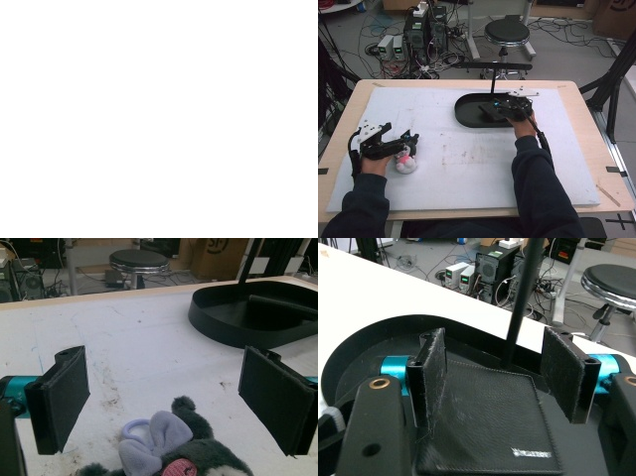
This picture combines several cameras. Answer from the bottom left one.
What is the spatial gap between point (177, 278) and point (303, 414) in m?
2.659

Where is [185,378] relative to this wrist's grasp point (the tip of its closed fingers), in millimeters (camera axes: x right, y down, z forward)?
(26, 16, 124)

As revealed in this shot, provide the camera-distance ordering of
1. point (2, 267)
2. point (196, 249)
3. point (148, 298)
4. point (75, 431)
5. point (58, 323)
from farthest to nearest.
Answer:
point (196, 249) > point (2, 267) > point (148, 298) > point (58, 323) > point (75, 431)

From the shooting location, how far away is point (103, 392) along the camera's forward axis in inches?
8.18

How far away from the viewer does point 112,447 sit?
0.165 m

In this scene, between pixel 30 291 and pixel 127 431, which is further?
pixel 30 291

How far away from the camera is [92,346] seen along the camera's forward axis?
10.38 inches

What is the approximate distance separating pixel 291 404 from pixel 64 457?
150mm

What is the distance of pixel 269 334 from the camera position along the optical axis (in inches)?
11.36

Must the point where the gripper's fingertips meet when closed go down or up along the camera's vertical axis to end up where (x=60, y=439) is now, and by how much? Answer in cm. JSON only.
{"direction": "down", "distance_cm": 2.1}

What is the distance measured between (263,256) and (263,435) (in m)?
2.442

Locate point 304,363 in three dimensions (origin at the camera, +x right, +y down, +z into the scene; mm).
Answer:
(188, 8, 290)

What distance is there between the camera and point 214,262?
2.593 metres

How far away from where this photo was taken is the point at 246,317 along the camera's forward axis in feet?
1.249

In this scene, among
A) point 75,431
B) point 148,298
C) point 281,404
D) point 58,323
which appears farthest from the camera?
point 148,298

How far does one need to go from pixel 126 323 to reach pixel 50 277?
2.121m

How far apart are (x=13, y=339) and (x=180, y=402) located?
22.4 cm

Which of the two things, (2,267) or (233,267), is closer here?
(2,267)

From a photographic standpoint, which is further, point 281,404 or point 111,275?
point 111,275

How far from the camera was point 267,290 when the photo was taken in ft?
1.559

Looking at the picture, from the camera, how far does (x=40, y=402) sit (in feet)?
0.211

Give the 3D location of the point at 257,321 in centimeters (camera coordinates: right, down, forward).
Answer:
(16.3, -5.9, 37.2)

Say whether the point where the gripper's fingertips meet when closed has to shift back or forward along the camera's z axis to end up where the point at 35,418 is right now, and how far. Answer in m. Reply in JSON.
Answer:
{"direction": "back", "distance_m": 0.048}

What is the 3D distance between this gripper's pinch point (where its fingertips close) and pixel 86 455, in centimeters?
9.7

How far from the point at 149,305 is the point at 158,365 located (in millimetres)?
167

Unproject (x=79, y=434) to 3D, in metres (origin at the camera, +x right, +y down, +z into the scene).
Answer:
(-0.065, 0.062, 0.169)

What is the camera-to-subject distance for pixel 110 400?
200 millimetres
